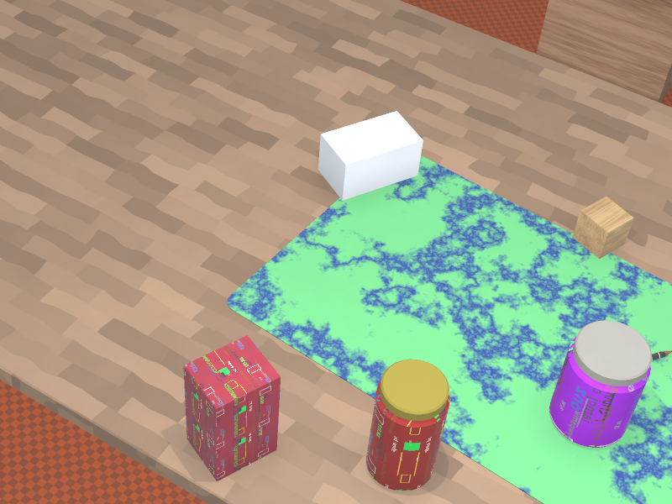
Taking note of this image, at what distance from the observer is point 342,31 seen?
5.863ft

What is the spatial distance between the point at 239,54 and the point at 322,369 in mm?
621

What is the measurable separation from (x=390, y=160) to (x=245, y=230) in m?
0.217

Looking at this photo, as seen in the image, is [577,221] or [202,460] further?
[577,221]

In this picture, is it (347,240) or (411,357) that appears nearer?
(411,357)

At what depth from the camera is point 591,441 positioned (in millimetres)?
1242

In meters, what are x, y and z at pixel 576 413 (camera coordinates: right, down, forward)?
(0.262, 0.176, 1.223)

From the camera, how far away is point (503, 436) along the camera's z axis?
1.260 m

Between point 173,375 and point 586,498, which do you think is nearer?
point 586,498

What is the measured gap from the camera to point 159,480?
6.854 ft

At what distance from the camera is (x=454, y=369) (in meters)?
1.322

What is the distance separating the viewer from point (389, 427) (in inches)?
44.37

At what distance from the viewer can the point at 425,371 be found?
1137mm

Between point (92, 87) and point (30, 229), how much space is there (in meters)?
0.300

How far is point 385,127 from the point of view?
1.522 meters

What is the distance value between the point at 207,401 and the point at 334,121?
2.058 ft

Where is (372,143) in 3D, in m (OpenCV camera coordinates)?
(0.049, -0.145, 1.497)

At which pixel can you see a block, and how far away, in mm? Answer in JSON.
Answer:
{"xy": [602, 227], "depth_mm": 1438}
